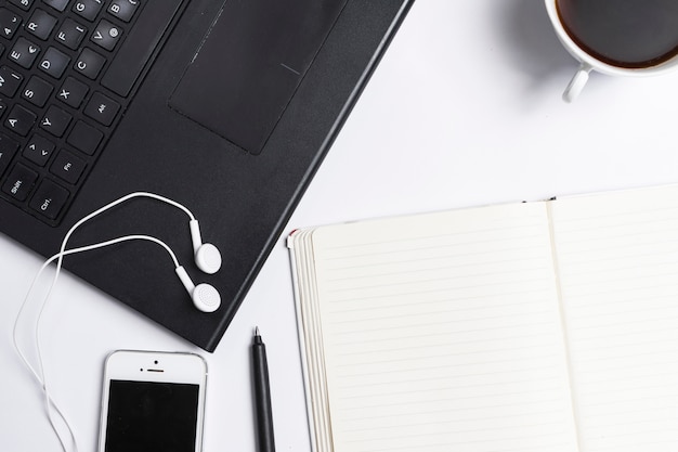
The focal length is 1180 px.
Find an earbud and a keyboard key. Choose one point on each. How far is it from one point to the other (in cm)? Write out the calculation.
Earbud: at (204, 250), depth: about 63.7 cm
Keyboard key: at (49, 198), depth: about 64.4 cm
Difference in the image plane: about 9.0 cm
Depth difference = 64.4 - 63.7 = 0.7 cm
Distance = sqrt(difference in the image plane^2 + depth difference^2) = sqrt(9.0^2 + 0.7^2) = 9.0 cm
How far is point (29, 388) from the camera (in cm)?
68.4
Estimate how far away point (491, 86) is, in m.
0.671
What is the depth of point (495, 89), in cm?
67.1
